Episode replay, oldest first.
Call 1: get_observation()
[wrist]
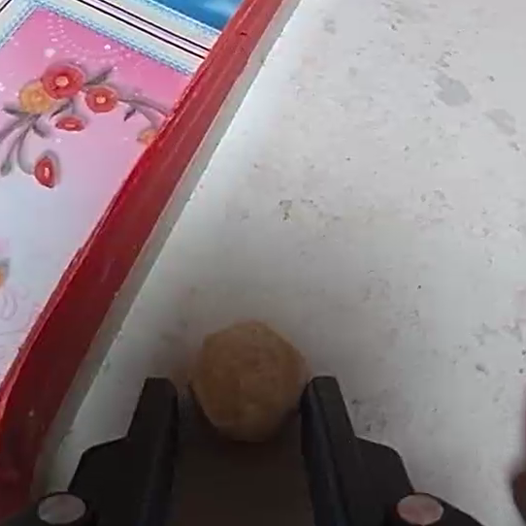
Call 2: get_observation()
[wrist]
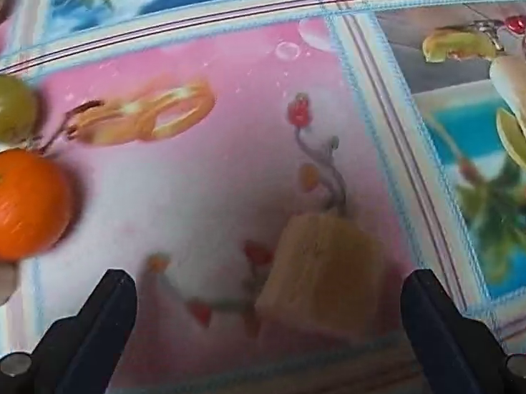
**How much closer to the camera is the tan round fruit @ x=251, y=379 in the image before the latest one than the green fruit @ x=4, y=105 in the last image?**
2.5 centimetres

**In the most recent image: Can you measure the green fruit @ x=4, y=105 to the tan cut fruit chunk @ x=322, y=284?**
12.4 centimetres

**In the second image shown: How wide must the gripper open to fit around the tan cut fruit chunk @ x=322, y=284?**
3.6 centimetres

